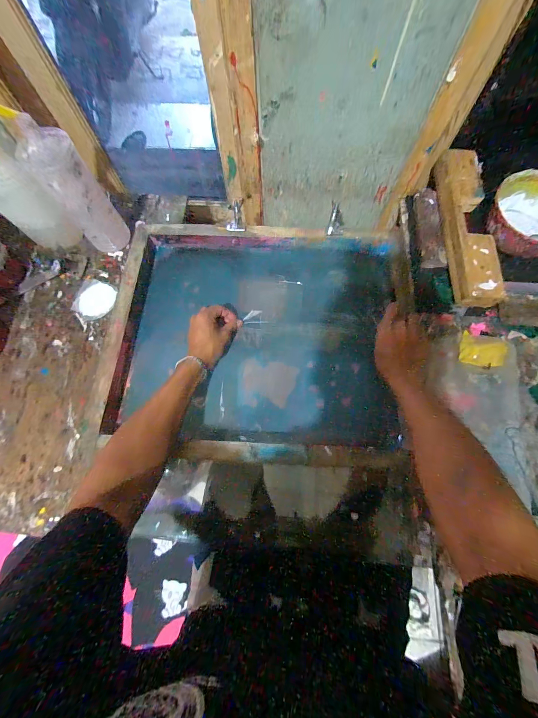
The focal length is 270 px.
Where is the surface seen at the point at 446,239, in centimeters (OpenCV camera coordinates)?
(35.9, -24.0, 55.2)

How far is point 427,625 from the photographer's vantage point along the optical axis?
0.339m

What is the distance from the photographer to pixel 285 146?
54.5cm

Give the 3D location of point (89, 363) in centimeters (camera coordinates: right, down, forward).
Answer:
(-34.6, 0.9, 52.7)

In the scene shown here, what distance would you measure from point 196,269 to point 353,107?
1.329 ft

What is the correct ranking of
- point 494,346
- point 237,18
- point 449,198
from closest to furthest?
point 237,18 < point 494,346 < point 449,198

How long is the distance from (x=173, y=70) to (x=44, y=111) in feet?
7.031

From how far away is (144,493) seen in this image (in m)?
0.336

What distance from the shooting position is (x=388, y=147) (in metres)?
0.532

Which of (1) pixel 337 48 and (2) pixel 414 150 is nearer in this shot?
(1) pixel 337 48

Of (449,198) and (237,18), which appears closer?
(237,18)

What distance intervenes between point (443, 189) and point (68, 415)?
0.859 meters

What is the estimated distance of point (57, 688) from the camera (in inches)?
9.32

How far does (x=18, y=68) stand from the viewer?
1.697 ft

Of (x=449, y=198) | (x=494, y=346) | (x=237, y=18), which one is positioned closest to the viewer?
(x=237, y=18)

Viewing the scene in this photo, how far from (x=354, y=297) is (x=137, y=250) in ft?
1.479

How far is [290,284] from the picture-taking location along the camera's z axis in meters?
0.575

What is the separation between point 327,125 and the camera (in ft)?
1.661

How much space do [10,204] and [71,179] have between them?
0.154 meters

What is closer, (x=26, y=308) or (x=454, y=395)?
(x=454, y=395)

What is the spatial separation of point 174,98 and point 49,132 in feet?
7.147

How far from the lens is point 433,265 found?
0.552 meters

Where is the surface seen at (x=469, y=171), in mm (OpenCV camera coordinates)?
(405, -379, 553)
